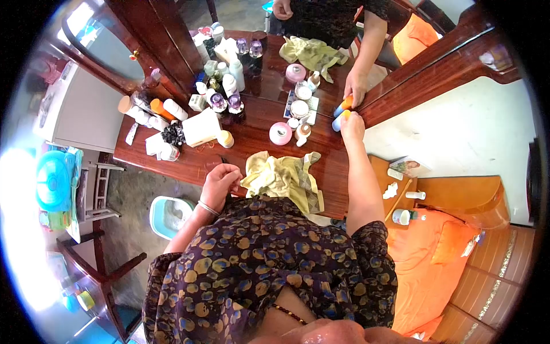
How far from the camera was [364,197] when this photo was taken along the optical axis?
363mm

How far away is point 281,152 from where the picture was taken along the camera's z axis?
2.174ft

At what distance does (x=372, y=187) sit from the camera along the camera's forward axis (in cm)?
36.7

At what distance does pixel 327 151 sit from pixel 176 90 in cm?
60.8

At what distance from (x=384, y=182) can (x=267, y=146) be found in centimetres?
77.2

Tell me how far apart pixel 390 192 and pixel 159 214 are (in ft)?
5.428

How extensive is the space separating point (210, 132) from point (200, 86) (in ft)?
0.565

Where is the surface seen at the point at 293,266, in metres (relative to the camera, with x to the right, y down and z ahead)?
(0.029, 0.114, 0.220)

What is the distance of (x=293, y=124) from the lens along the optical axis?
59.5cm

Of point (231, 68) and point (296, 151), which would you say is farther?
point (296, 151)

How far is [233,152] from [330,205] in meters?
0.414

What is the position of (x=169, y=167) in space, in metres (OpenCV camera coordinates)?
(-0.401, -0.058, 0.602)

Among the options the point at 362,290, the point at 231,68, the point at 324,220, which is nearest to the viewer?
the point at 362,290

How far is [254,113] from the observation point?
2.100 feet

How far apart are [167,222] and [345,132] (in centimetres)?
137.7

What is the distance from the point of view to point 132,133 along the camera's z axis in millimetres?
578

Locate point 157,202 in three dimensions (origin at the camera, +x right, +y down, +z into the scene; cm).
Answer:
(-87.5, 15.3, 114.0)

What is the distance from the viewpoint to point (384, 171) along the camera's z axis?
3.035ft

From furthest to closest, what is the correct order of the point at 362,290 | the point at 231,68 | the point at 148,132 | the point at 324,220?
1. the point at 324,220
2. the point at 148,132
3. the point at 231,68
4. the point at 362,290

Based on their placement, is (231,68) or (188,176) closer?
(231,68)

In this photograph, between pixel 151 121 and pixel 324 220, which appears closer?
pixel 151 121

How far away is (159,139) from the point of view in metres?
0.552

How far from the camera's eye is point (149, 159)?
58.4cm
